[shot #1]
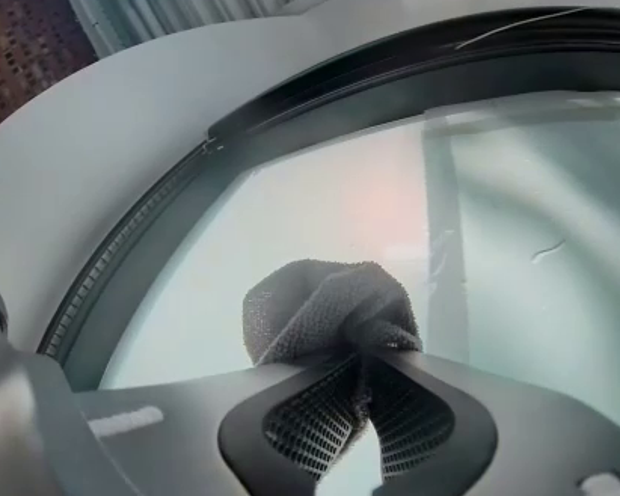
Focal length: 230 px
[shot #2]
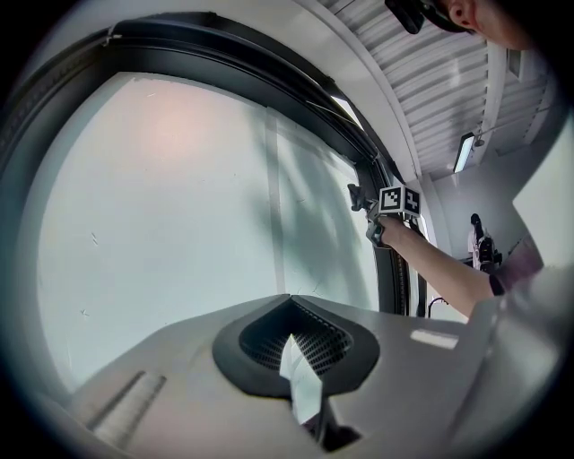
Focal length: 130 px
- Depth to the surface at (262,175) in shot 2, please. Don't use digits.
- nine inches
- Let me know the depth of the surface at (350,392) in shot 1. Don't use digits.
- four inches
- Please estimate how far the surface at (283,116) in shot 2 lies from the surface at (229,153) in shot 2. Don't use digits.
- nine inches
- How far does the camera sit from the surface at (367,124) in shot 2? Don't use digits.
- forty-one inches
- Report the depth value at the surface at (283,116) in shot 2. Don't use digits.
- twelve inches
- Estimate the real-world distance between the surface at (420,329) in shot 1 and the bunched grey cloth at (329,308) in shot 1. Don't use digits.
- two inches
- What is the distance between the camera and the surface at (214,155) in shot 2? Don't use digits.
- seven inches
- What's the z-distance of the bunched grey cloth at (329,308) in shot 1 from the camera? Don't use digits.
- four inches
